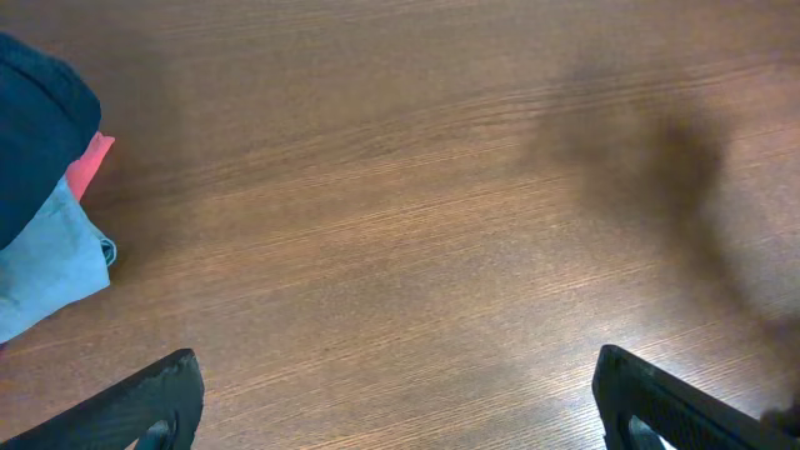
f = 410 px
How deep is the fabric at x=56, y=260 relative to the fingertips, in the gripper's pointing direction in cm? Roughly is fine. Just the number. -> 16
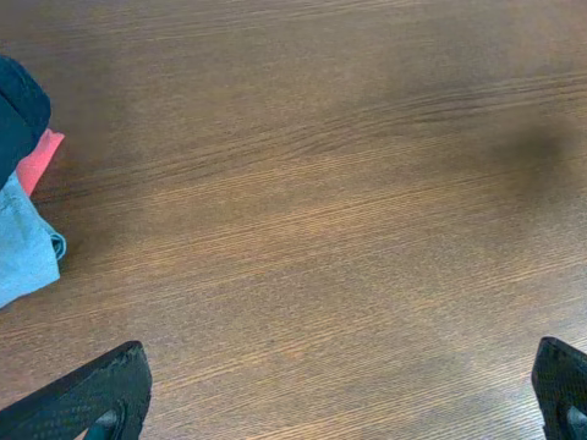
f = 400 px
How deep is the fabric at x=7, y=252 relative to the fingertips, in the gripper's pointing direction in cm? Roughly is fine. Just the number. -> 16
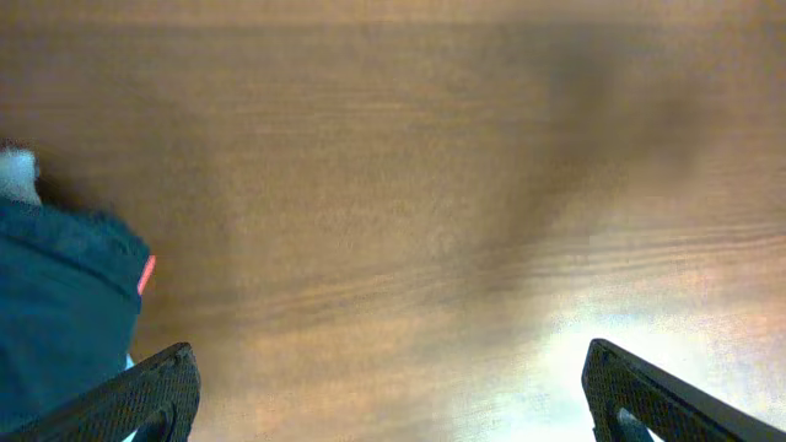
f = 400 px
How deep is the navy fabric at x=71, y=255 relative to the fingertips, in the gripper's pointing direction in cm? Roughly is fine. Just the number. -> 13
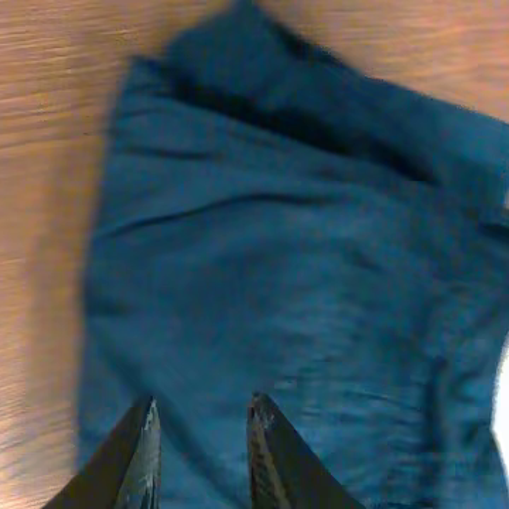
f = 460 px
How deep is the navy fabric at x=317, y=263 relative to the fingertips, in the gripper's pointing direction in cm? Roughly is fine. Just the number. -> 17
